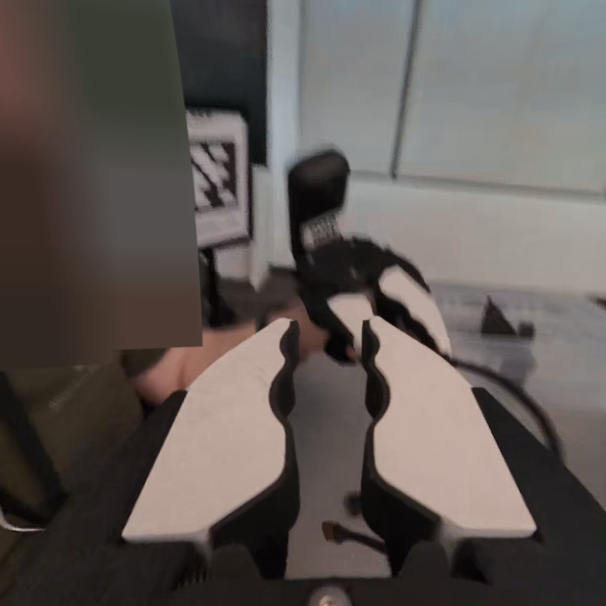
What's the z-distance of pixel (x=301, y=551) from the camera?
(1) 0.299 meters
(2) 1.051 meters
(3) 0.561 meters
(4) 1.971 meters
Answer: 1
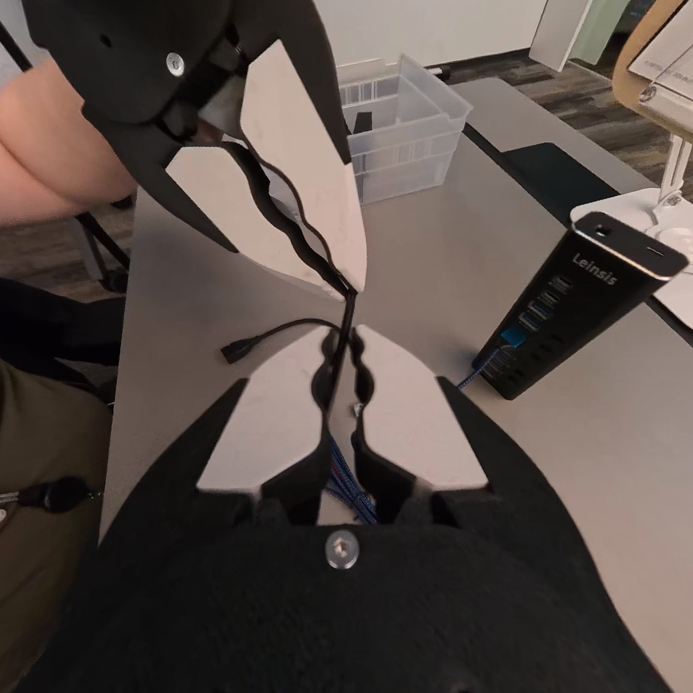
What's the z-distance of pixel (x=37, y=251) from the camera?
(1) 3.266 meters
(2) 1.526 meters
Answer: 2
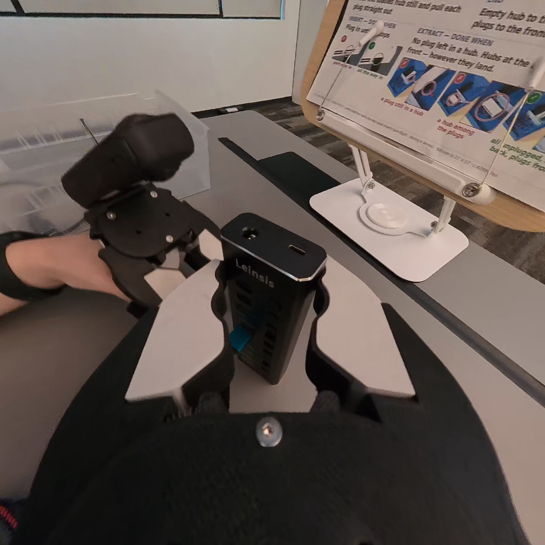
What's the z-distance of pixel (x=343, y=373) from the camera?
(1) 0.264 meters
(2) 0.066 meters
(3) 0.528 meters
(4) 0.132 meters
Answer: 2
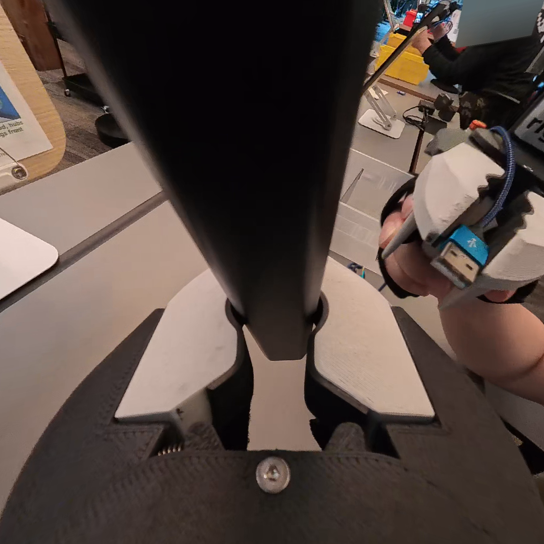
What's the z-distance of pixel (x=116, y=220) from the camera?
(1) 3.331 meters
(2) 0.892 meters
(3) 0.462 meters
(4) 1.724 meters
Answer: 3
